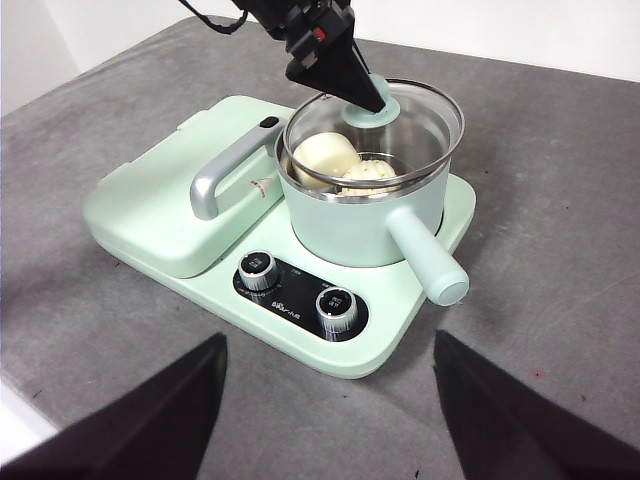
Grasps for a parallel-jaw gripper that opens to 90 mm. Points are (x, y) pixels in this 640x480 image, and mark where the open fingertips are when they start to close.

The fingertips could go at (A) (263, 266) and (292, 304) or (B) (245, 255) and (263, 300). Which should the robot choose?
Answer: B

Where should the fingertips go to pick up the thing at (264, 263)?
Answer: [[255, 247], [262, 307]]

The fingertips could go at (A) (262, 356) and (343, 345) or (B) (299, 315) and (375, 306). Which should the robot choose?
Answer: B

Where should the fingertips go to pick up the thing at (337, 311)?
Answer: [[305, 318], [369, 308]]

